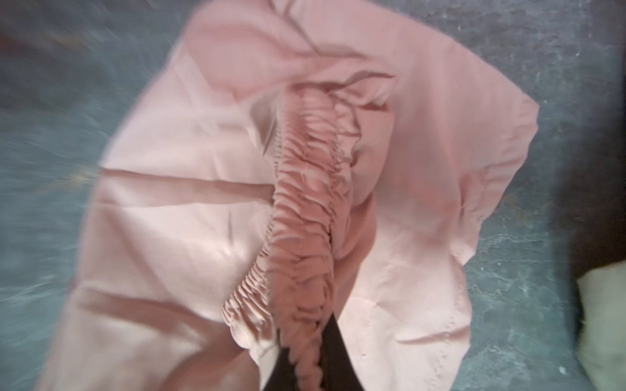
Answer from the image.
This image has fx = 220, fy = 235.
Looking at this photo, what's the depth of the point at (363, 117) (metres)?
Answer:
around 0.148 metres
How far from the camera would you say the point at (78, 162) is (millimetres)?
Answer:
around 165 millimetres
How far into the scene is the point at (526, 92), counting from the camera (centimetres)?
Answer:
around 21.4 centimetres
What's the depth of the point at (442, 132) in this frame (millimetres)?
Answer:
around 176 millimetres
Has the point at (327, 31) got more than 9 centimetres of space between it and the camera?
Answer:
yes
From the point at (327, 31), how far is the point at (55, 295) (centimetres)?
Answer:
around 27.3 centimetres
